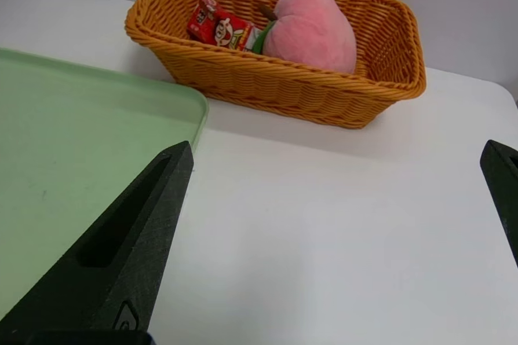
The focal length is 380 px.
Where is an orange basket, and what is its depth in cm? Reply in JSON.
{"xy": [278, 86], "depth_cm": 37.5}
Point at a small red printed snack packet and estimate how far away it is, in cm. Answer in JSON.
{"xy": [216, 26], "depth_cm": 41.9}
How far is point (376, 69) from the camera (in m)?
0.473
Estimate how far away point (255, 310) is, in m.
0.287
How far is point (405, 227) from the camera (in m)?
0.361
